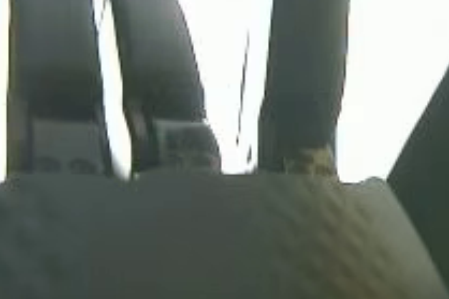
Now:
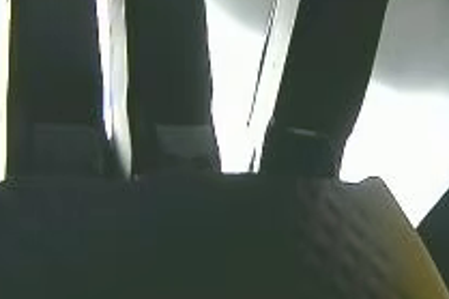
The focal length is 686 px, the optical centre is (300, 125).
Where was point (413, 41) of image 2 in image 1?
out of view
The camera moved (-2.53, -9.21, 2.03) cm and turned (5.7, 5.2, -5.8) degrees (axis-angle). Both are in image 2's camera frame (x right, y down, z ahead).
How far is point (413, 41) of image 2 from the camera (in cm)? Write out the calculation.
Same point in image 1: out of view, so can't triangulate
Depth by eye ≈ 51.7 cm
